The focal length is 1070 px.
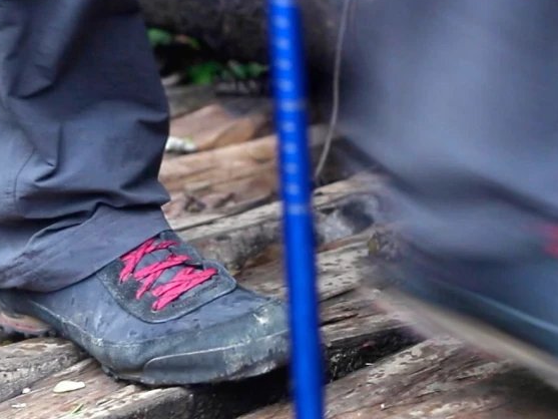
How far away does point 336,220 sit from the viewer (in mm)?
2161

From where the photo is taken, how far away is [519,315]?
111 cm

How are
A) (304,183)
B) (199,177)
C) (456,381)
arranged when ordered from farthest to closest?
1. (199,177)
2. (456,381)
3. (304,183)

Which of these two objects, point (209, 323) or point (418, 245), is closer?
point (418, 245)

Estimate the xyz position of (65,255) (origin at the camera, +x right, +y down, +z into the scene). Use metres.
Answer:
(-0.31, 0.07, 1.58)

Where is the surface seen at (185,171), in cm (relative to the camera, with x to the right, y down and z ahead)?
(-22, -9, 251)

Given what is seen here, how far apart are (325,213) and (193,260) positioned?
622mm

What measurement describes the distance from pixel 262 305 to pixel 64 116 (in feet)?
1.33

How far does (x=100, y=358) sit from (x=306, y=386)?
0.54m

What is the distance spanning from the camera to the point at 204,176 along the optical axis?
2.50 metres

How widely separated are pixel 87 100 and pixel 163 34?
2.10m

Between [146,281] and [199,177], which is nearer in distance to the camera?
[146,281]

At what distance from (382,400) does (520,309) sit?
1.16ft

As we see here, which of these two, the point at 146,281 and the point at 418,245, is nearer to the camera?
the point at 418,245

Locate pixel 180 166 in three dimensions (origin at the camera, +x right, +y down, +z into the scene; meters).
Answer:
(-0.23, -0.10, 2.52)

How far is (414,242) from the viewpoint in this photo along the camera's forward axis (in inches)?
46.1

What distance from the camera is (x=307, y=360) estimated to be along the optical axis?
1.05m

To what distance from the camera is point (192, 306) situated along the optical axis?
1492 mm

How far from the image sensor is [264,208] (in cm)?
220

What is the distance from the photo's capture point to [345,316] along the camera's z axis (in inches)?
65.3

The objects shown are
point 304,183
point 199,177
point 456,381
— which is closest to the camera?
point 304,183

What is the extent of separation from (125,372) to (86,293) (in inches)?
5.8

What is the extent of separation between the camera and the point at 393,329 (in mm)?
1595
